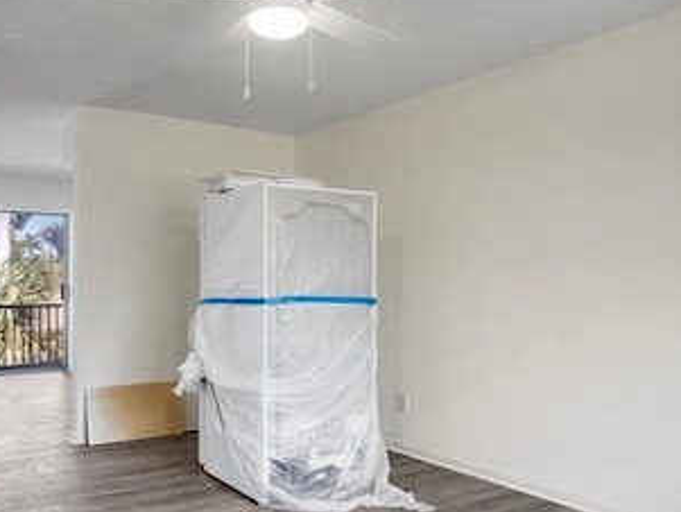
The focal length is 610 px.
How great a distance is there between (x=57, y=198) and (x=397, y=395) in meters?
5.08

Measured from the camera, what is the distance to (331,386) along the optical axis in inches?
131

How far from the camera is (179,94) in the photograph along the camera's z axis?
399 centimetres

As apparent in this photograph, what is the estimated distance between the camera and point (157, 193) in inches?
177

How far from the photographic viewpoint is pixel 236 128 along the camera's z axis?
16.2ft

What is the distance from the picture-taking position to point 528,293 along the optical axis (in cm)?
358

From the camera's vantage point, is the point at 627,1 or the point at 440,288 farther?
the point at 440,288

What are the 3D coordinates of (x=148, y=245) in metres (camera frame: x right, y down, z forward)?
(-1.47, -0.07, 4.44)

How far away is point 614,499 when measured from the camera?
3.18 m

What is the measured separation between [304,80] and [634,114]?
5.76 feet

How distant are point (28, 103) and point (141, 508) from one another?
2841mm

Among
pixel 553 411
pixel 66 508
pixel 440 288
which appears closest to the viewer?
pixel 66 508

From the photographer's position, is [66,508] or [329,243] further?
[329,243]

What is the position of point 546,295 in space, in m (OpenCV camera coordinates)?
(1.06, 0.22, 3.50)

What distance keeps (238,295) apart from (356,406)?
2.92 feet

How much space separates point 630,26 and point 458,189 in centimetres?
119

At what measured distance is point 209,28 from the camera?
3.00m

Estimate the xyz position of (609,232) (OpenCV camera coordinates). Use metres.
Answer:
(1.28, -0.10, 3.28)

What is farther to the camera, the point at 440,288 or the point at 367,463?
the point at 440,288

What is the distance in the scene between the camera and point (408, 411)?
13.9 ft

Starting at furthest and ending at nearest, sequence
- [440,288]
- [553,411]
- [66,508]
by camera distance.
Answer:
[440,288] → [553,411] → [66,508]

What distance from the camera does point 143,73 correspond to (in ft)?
11.7

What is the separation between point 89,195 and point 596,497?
11.8ft
